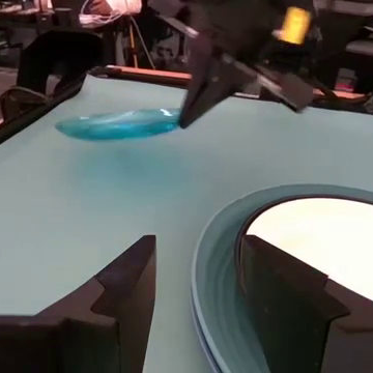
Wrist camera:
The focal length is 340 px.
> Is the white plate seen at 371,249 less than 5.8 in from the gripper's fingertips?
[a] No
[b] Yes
a
